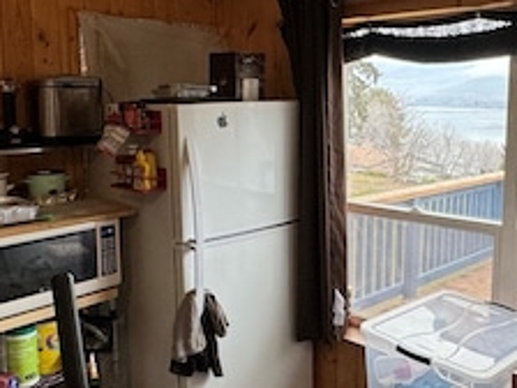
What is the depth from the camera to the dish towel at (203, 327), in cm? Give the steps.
Edges: (206, 289), (195, 376)
Real size across the view ≈ 32.2 cm
Size in pixels = √((206 − 195)² + (376 − 289)²) = 88 px
Focal length ≈ 610 px
Depth = focal length × real size ÷ size in pixels = 610 × 32.2 ÷ 88 = 223.2 cm
